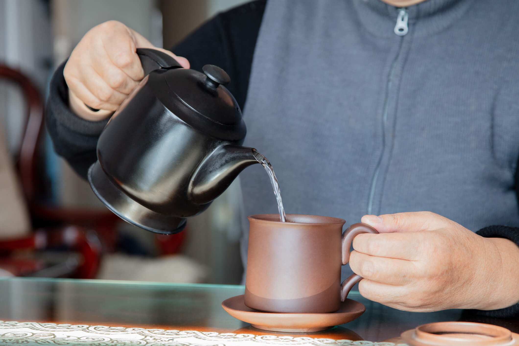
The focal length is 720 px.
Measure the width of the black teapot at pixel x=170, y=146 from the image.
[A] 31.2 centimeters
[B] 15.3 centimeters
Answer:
[B] 15.3 centimeters
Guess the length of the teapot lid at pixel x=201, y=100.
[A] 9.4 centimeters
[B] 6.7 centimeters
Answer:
[A] 9.4 centimeters
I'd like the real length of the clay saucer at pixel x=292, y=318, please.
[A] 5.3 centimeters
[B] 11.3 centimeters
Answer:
[B] 11.3 centimeters
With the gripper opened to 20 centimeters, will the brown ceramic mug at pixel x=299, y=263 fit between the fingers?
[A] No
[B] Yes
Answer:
[B] Yes
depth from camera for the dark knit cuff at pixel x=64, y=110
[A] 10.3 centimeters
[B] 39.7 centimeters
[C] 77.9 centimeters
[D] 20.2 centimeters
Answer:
[C] 77.9 centimeters
